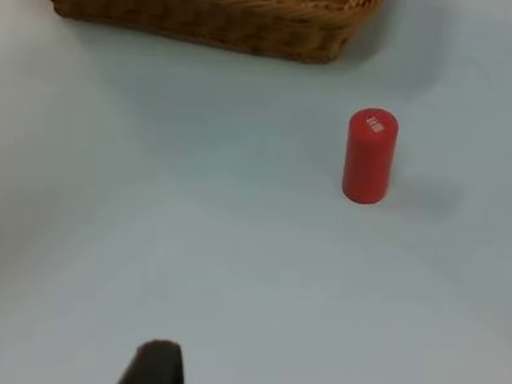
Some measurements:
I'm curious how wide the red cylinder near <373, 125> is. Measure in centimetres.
3 cm.
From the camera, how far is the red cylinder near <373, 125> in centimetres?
46 cm.
